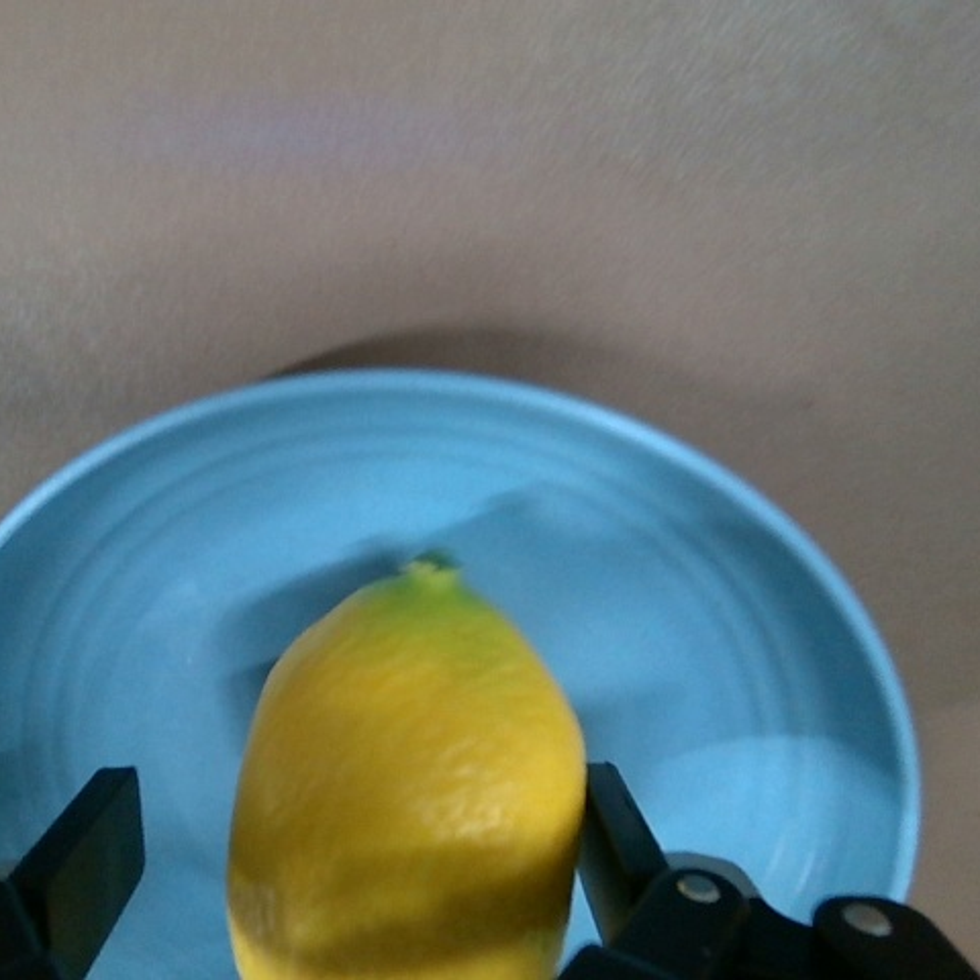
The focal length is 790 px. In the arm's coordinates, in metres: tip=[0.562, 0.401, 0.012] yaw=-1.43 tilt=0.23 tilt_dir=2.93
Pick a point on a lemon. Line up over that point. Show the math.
Lemon: at (403, 836)
Spot straight below the gripper: (367, 740)
Offset right in the picture ≈ 0.014 m
Offset up in the picture ≈ 0.025 m, ignoring height (the point only appears below the landing spot because of the viewpoint)
Picture right, in the arm's axes = (cos(yaw), sin(yaw)) = (cos(-1.43), sin(-1.43)) = (0.140, -0.990)
Picture up, in the arm's axes = (-sin(yaw), cos(yaw)) = (0.990, 0.140)
Move = offset right × picture right + offset up × picture up = 0.014 × (0.140, -0.990) + 0.025 × (0.990, 0.140) = (0.027, -0.010) m
Target = tip + move = (0.562, 0.401) + (0.027, -0.010) = (0.589, 0.391) m
Distance to move = √(0.027² + (-0.010)²) = 0.029 m
Lined up before moving (within 0.02 m)? 0.029 ≥ 0.02, so no
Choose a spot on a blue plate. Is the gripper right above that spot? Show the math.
Blue plate: at (113, 627)
Spot straight below the gripper: (367, 740)
Offset right in the picture ≈ -0.048 m
Offset up in the picture ≈ 0.034 m
Picture right, in the arm's axes = (cos(yaw), sin(yaw)) = (cos(-1.43), sin(-1.43)) = (0.140, -0.990)
Picture up, in the arm's axes = (-sin(yaw), cos(yaw)) = (0.990, 0.140)
Move = offset right × picture right + offset up × picture up = -0.048 × (0.140, -0.990) + 0.034 × (0.990, 0.140) = (0.027, 0.052) m
Target = tip + move = (0.562, 0.401) + (0.027, 0.052) = (0.589, 0.453) m
Distance to move = √(0.027² + 0.052²) = 0.059 m
Lined up (within 0.02 m)? 0.059 ≥ 0.02, so no
